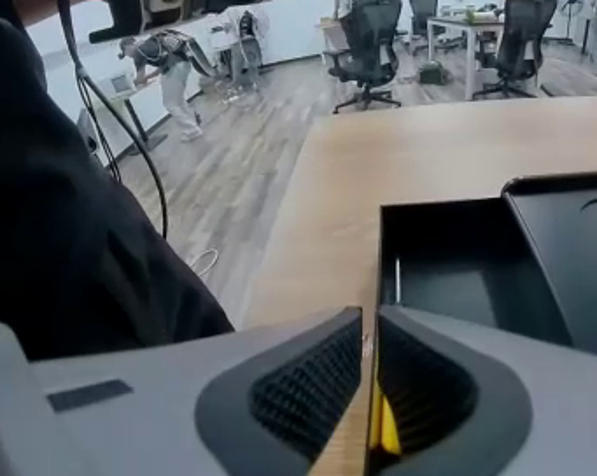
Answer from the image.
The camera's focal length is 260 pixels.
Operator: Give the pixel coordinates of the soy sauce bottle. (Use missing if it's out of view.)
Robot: missing
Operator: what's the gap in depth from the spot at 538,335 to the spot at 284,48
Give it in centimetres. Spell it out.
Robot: Four hundred twenty-nine centimetres.
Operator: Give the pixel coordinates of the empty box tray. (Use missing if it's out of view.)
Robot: 461,265
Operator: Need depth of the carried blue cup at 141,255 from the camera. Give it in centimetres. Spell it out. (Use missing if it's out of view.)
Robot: missing
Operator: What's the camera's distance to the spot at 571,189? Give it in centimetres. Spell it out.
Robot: Sixteen centimetres.
